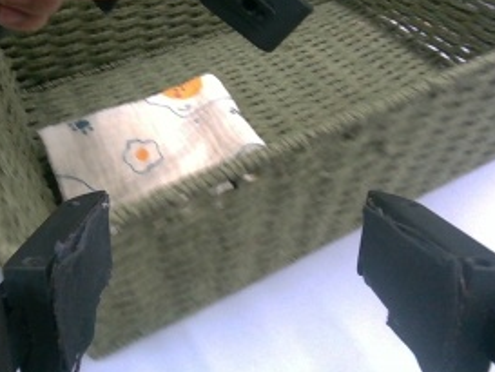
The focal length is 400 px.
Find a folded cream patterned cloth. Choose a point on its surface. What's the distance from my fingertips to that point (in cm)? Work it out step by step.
Where the fingertips would meet: at (233, 216), depth: about 11.2 cm
Folded cream patterned cloth: at (155, 142), depth: about 28.6 cm
Ahead = object depth - fingertip depth = 28.6 - 11.2 = 17.4 cm
Right of the fingertips: about -4.3 cm
Down from the fingertips: about -4.4 cm
Distance = sqrt(ahead^2 + right^2 + down^2) = sqrt(17.4^2 + (-4.3)^2 + (-4.4)^2) = 18.5 cm
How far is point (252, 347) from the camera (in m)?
0.220
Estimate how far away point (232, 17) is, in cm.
18.2
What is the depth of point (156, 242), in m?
0.155
